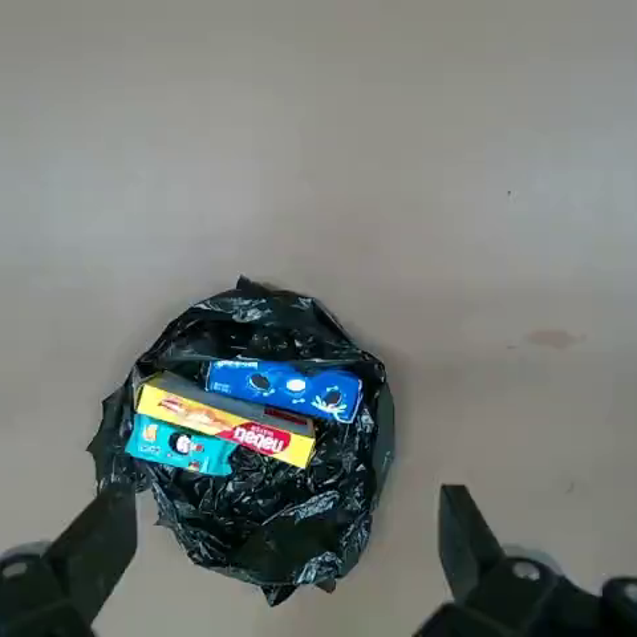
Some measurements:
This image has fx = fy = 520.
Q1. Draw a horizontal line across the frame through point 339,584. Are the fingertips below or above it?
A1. above

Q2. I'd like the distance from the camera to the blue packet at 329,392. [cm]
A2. 60

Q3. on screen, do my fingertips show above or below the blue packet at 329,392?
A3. below

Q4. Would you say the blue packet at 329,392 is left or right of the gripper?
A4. right

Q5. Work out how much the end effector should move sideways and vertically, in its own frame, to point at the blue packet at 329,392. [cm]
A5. right: 1 and down: 8

